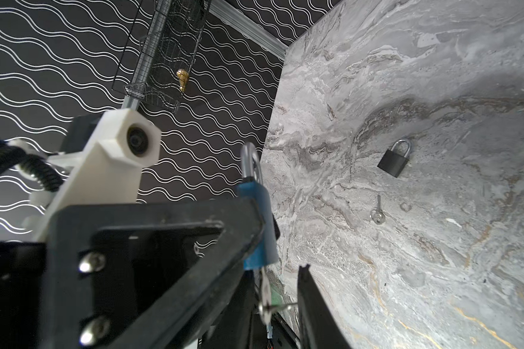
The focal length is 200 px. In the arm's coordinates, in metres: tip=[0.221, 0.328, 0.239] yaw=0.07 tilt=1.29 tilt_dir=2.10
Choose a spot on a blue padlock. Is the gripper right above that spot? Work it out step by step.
Blue padlock: pixel (263, 257)
Where the gripper would land: (273, 279)
Offset right in the picture ~ 0.011 m, ignoring height (the point only appears left of the landing spot because of the viewpoint)
Offset up in the picture ~ 0.006 m
Picture right, in the arm's axes = (cos(yaw), sin(yaw)) = (cos(0.07), sin(0.07)) = (0.998, 0.070)
Picture up, in the arm's axes = (-sin(yaw), cos(yaw)) = (-0.070, 0.998)
Move = offset right * picture right + offset up * picture up = 0.011 * (0.998, 0.070) + 0.006 * (-0.070, 0.998) = (0.011, 0.007) m
Goal = tip + move = (0.221, 0.328) + (0.011, 0.007) = (0.232, 0.335) m
Length of the move = sqrt(0.011**2 + 0.007**2) = 0.013 m
Lined up (within 0.02 m)? 0.013 < 0.02, so yes
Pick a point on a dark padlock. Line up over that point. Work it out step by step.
Dark padlock: pixel (394, 162)
Where the gripper would land: (273, 279)
Offset right in the picture ~ -0.011 m, ignoring height (the point only appears right of the landing spot because of the viewpoint)
Offset up in the picture ~ 0.146 m
Picture right, in the arm's axes = (cos(yaw), sin(yaw)) = (cos(0.07), sin(0.07)) = (0.998, 0.070)
Picture up, in the arm's axes = (-sin(yaw), cos(yaw)) = (-0.070, 0.998)
Move = offset right * picture right + offset up * picture up = -0.011 * (0.998, 0.070) + 0.146 * (-0.070, 0.998) = (-0.021, 0.145) m
Goal = tip + move = (0.221, 0.328) + (-0.021, 0.145) = (0.200, 0.473) m
Length of the move = sqrt((-0.021)**2 + 0.145**2) = 0.147 m
Lined up before moving (within 0.02 m)? 0.147 >= 0.02, so no
